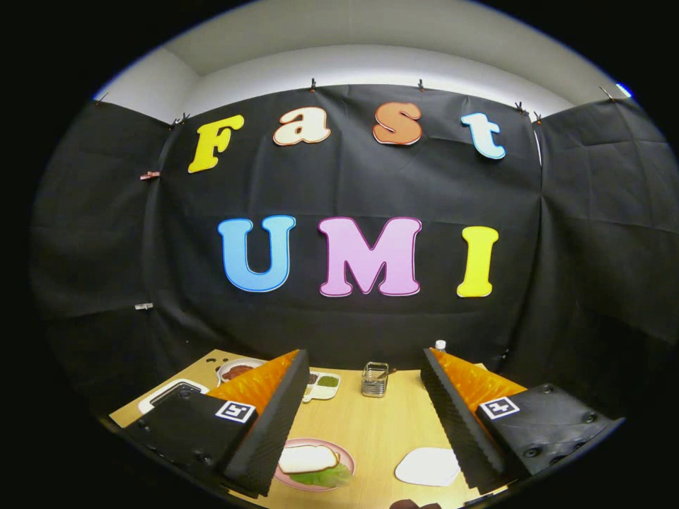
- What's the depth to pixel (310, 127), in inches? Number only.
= 32.6
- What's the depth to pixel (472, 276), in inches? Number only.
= 29.9
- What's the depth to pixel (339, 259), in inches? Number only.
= 31.7
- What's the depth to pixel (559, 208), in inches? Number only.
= 24.6
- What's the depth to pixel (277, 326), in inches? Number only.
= 33.1
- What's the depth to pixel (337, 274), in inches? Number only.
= 31.8
